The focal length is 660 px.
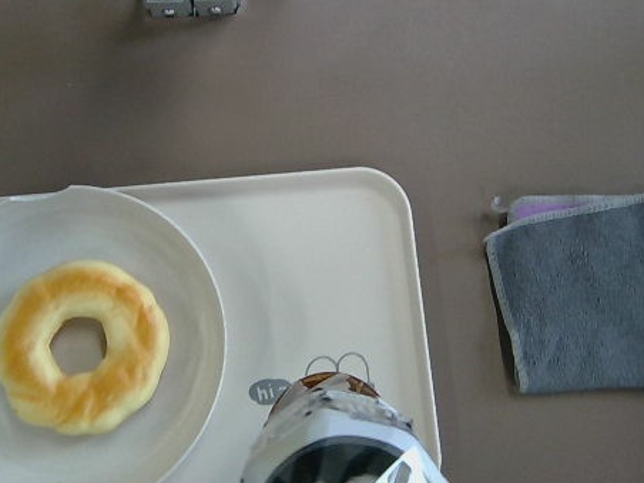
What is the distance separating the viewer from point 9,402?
0.416 metres

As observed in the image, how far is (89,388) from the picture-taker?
0.399m

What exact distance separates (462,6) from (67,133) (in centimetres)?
29.9

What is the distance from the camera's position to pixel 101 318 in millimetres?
407

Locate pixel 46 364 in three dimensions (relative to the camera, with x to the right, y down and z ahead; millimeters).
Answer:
(-168, 74, 399)

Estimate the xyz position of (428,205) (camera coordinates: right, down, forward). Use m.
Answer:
(0.073, -0.025, 0.460)

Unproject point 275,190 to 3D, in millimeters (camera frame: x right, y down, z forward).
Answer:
(-32, -35, 453)

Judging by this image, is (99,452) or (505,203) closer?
(99,452)

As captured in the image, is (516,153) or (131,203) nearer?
(131,203)

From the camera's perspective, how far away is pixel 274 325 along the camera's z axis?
44.2 centimetres

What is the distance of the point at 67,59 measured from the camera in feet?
1.506

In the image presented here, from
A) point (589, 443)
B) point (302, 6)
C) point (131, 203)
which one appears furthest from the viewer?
point (302, 6)

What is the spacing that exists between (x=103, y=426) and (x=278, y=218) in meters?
0.171

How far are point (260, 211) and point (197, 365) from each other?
0.110 m

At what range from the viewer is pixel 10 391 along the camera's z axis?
1.289 feet

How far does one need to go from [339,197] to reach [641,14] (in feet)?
0.867

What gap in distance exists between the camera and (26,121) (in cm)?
45.2

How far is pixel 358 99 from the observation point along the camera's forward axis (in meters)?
0.467

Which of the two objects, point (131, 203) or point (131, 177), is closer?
point (131, 203)

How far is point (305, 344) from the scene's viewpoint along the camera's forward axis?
1.448 feet

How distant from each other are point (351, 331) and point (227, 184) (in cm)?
13.0

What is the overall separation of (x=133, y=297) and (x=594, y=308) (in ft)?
0.989

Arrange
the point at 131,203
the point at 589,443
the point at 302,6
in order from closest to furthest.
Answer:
the point at 131,203, the point at 589,443, the point at 302,6
